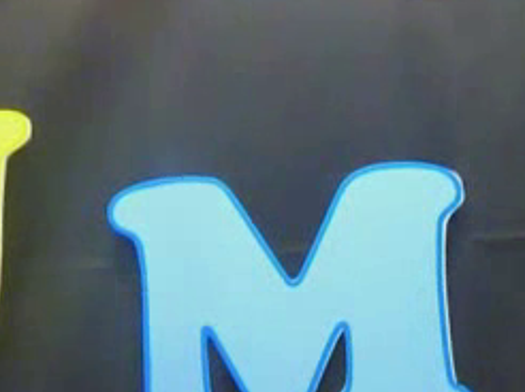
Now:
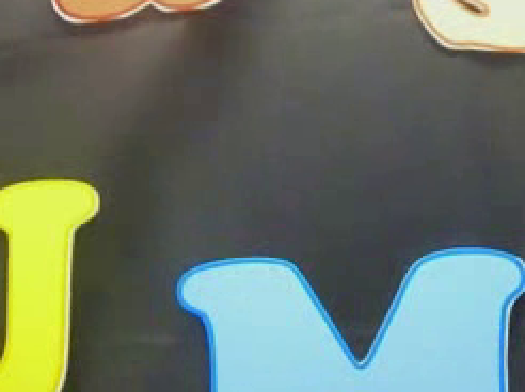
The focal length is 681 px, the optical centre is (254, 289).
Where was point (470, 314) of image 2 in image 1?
[405, 229]
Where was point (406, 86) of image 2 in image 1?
[336, 11]
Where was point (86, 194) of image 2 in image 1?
[18, 123]
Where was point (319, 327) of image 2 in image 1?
[250, 245]
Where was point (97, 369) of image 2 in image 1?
[30, 297]
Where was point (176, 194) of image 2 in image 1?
[108, 121]
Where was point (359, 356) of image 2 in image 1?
[292, 274]
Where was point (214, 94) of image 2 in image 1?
[145, 25]
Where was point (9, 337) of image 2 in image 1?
out of view
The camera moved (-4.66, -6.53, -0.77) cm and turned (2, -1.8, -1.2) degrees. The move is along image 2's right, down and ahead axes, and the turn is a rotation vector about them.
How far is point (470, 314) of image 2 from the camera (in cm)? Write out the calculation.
In image 1: (405, 229)
Lens distortion: too large to triangulate
Depth ≈ 63.3 cm
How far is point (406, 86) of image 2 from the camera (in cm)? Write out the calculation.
In image 1: (336, 11)
Lens distortion: too large to triangulate
Depth ≈ 66.9 cm
